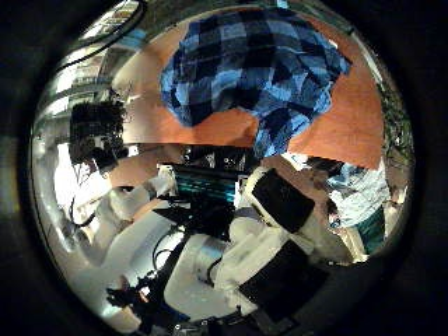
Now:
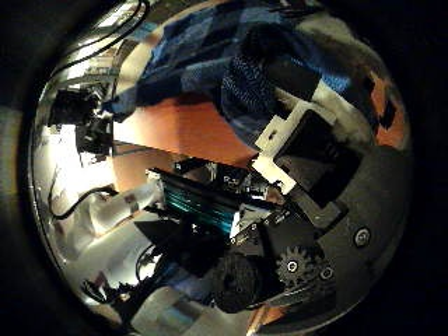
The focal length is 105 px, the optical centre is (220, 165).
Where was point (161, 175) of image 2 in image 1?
[173, 166]
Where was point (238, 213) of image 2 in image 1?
[238, 183]
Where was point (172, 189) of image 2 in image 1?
[183, 176]
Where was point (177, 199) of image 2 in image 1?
[187, 183]
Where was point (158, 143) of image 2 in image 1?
[173, 138]
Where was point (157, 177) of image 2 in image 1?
[169, 168]
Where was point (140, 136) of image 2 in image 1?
[154, 135]
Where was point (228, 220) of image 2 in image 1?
[231, 190]
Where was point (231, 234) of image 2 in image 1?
[235, 201]
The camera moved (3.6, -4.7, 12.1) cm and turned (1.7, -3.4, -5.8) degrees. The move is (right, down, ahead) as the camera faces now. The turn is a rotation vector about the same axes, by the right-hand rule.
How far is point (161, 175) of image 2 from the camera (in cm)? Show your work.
Same point in image 1: (173, 166)
Lens distortion: too large to triangulate
Estimated depth ~ 40.7 cm
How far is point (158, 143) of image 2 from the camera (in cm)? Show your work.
Same point in image 1: (173, 138)
Lens distortion: too large to triangulate
Estimated depth ~ 28.8 cm
